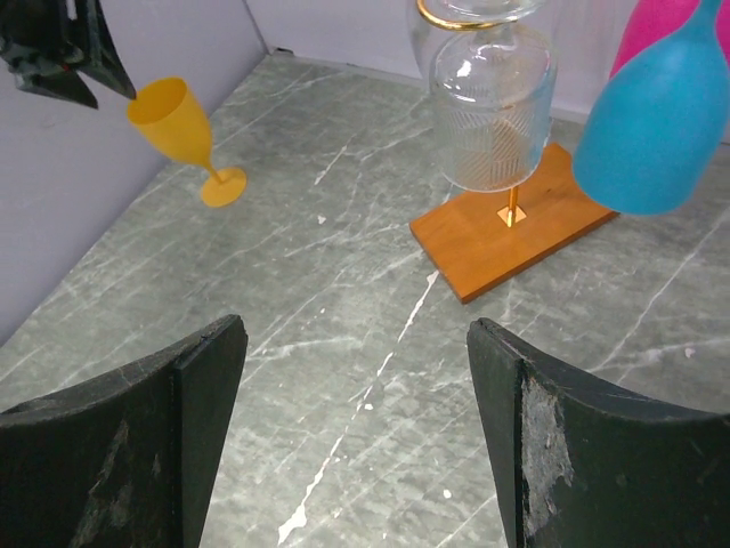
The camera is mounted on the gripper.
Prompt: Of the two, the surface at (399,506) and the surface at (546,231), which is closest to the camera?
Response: The surface at (399,506).

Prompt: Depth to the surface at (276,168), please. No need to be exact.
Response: 27 in.

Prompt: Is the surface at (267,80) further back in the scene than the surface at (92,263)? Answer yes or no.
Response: Yes.

